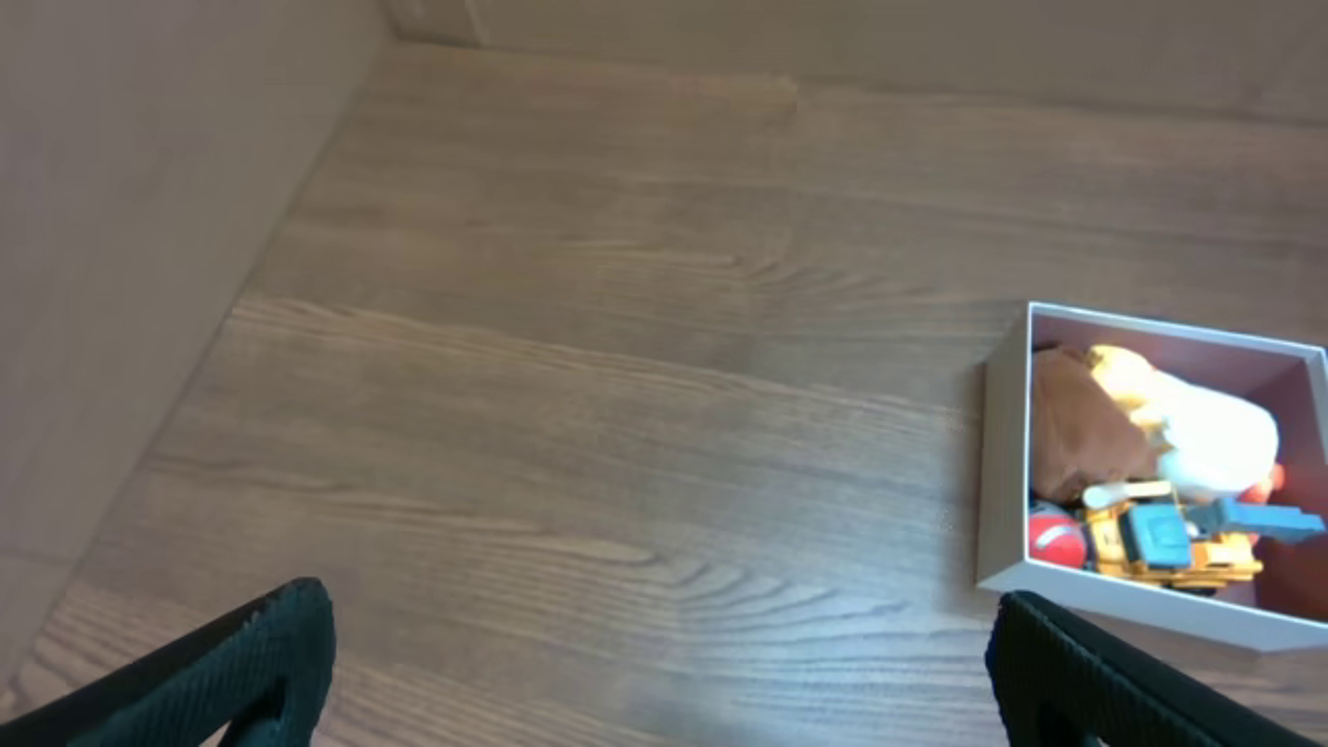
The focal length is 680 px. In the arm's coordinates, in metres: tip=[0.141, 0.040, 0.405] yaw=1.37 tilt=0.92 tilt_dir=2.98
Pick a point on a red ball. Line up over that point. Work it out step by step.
Red ball: at (1059, 546)
Spot straight below the gripper: (692, 694)
Error right in the picture ≈ 0.243 m
Error up in the picture ≈ 0.087 m
Picture right, in the arm's axes = (cos(yaw), sin(yaw)) = (cos(1.37), sin(1.37)) = (0.199, 0.980)
Picture up, in the arm's axes = (-sin(yaw), cos(yaw)) = (-0.980, 0.199)
Move = error right × picture right + error up × picture up = 0.243 × (0.199, 0.980) + 0.087 × (-0.980, 0.199) = (-0.037, 0.255) m
Target = tip + move = (0.141, 0.040) + (-0.037, 0.255) = (0.104, 0.295) m
Length of the move = √((-0.037)² + 0.255²) = 0.258 m
Lined up to begin with (within 0.02 m)? 0.258 ≥ 0.02, so no
